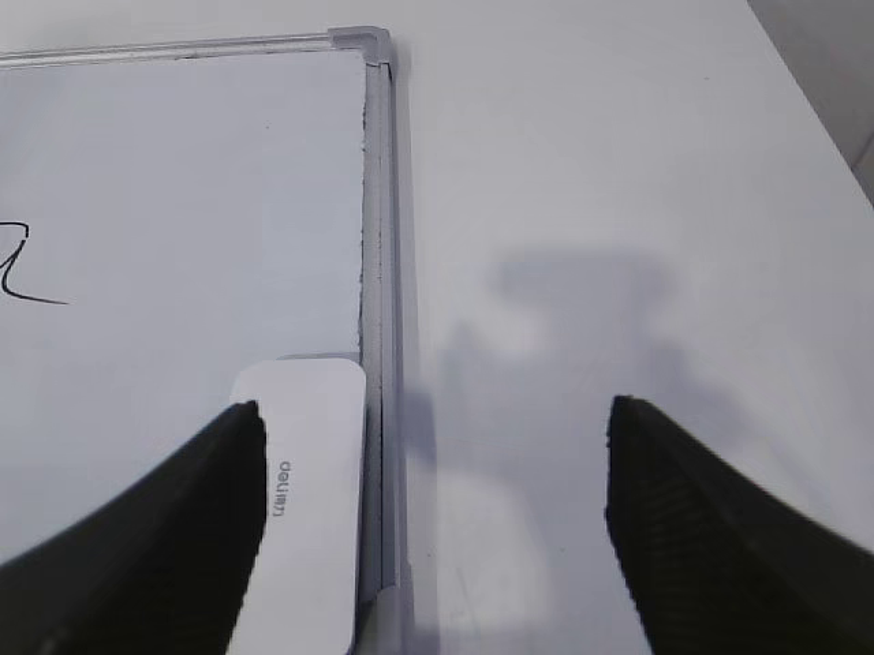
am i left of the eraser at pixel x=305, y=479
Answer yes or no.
No.
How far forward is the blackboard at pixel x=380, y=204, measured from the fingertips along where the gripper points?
29.5 centimetres.
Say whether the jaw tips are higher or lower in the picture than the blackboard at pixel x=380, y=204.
Lower.
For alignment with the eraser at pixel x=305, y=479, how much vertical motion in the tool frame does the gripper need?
Down by 10.1 centimetres.
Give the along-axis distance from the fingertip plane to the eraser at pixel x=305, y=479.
11.6 centimetres.
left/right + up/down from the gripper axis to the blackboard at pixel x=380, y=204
Left by 2.7 centimetres and down by 4.0 centimetres.
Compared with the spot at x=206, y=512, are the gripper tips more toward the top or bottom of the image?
Top.
